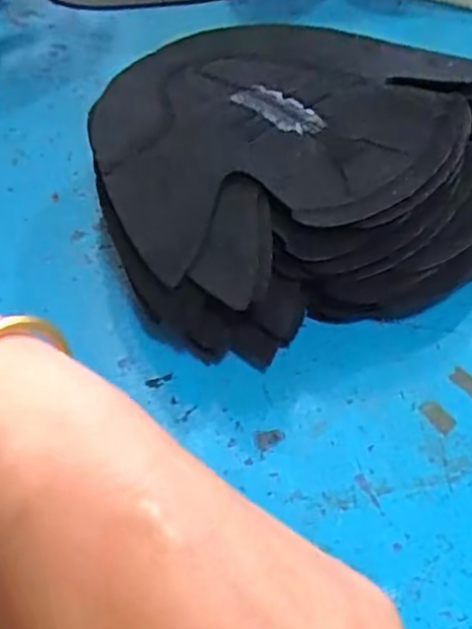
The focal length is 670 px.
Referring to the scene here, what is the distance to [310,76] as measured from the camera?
1.071 feet

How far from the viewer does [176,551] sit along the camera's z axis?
0.11m

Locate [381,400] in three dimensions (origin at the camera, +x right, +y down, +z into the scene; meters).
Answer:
(0.058, 0.034, 0.268)

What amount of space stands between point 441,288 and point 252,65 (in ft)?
0.50

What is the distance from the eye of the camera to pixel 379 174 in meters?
0.28

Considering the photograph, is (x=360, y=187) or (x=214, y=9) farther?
(x=214, y=9)

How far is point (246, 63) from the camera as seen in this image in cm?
34.8

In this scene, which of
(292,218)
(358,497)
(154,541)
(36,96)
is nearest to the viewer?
(154,541)

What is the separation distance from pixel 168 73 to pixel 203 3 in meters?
0.19

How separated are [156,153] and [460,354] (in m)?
0.16

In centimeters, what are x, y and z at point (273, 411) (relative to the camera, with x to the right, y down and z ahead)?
(1.5, 3.9, 26.6)

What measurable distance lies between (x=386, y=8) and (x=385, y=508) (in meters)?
0.40

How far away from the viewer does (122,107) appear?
333mm

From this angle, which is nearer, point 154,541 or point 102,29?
point 154,541

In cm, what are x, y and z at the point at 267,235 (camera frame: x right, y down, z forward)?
(1.2, -3.1, 26.2)

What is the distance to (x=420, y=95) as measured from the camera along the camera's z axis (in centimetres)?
30.5

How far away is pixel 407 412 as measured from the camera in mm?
263

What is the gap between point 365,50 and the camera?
34.2 centimetres

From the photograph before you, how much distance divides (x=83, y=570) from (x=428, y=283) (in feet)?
0.71

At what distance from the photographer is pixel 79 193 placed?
1.193ft

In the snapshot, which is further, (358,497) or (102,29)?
(102,29)

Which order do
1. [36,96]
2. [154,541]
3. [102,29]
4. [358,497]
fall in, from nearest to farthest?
[154,541]
[358,497]
[36,96]
[102,29]

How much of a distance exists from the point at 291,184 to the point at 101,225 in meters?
0.11
